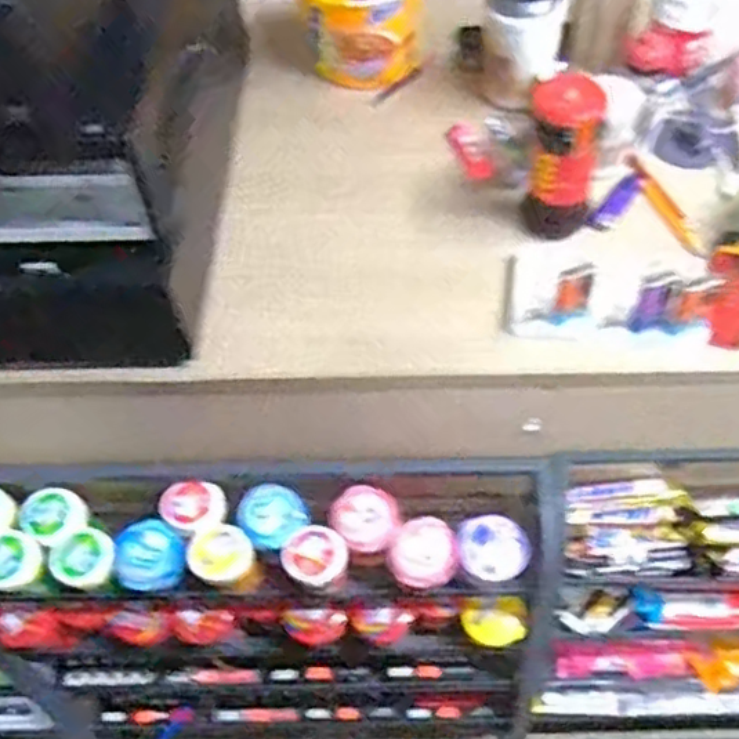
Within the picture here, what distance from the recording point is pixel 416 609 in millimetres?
849

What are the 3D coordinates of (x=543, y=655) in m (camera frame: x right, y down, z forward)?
(0.217, 0.357, 0.993)

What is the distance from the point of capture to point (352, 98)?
3.063ft

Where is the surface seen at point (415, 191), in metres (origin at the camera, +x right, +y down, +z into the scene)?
(0.048, -0.183, 0.868)

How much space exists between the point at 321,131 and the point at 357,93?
63 millimetres

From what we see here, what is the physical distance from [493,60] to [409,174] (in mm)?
152

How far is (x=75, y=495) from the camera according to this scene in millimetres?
829

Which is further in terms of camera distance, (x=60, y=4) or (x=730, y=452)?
(x=730, y=452)

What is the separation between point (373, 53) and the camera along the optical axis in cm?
91.7

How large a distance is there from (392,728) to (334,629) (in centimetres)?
33.1

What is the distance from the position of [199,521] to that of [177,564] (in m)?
0.04

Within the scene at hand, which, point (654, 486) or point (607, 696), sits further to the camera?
point (607, 696)

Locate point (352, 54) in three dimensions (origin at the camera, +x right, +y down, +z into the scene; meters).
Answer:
(-0.016, -0.334, 0.912)

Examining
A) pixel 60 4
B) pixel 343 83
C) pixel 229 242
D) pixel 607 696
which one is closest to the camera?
pixel 60 4

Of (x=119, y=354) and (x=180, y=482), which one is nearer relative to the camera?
(x=119, y=354)

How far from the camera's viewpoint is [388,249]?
0.82 meters

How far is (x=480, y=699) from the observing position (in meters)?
1.04

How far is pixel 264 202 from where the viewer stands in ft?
2.81

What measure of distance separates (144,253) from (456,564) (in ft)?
1.28

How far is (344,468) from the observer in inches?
32.74

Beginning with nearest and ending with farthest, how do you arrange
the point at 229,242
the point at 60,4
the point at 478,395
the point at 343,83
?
the point at 60,4
the point at 478,395
the point at 229,242
the point at 343,83

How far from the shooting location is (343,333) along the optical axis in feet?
2.41

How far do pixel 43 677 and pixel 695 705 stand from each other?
2.787 feet
